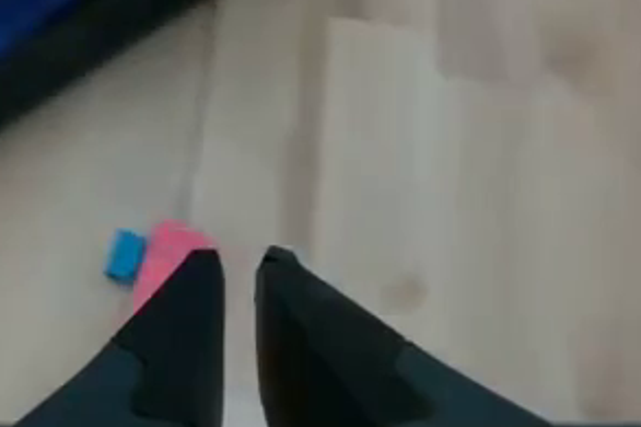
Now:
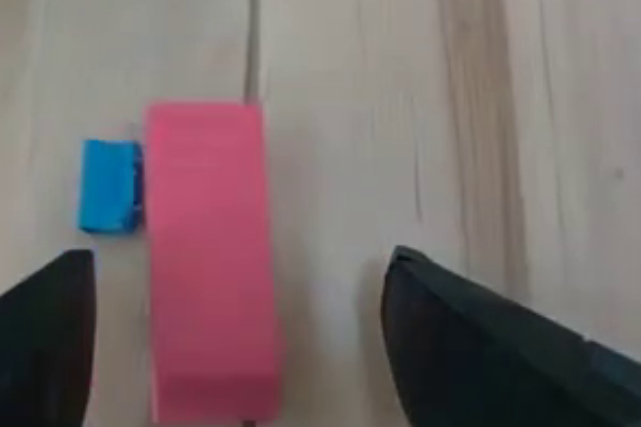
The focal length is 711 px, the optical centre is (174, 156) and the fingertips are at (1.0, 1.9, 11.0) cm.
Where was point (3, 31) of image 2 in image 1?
[55, 168]
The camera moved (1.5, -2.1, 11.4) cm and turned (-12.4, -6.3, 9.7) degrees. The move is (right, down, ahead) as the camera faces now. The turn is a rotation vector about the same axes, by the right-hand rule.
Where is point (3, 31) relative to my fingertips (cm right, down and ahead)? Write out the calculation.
Match in image 1: (55, 168)
Lens distortion: small
Without the rotation = (55, 168) rotated by (12.4, 6.3, -9.7) degrees = (123, 27)
Disparity in x = 123 − 3 = 120 px
Pixels from centre = 123 − 174 = -51 px
Depth = (focal length × move right − pixels from centre × move ahead) ÷ disparity = (711 × 1.5 − (-51) × 11.4) ÷ 120 = (1066.5 − (-581.4)) ÷ 120 = 1647.9 ÷ 120 = 13.7 cm
Right of the camera = (x − centre x) × depth ÷ focal length = (3 − 174) × 13.7 ÷ 711 = -3.3 cm
Down from the camera = (y − centre y) × depth ÷ focal length = (31 − 156) × 13.7 ÷ 711 = -2.4 cm
Offset = (right, down, depth) − fingertips = (-3.3, -2.4, 13.7) − (1.0, 1.9, 11.0) = (-4.3, -4.3, 2.7) cm
Would the fingertips close on that exact spot? no
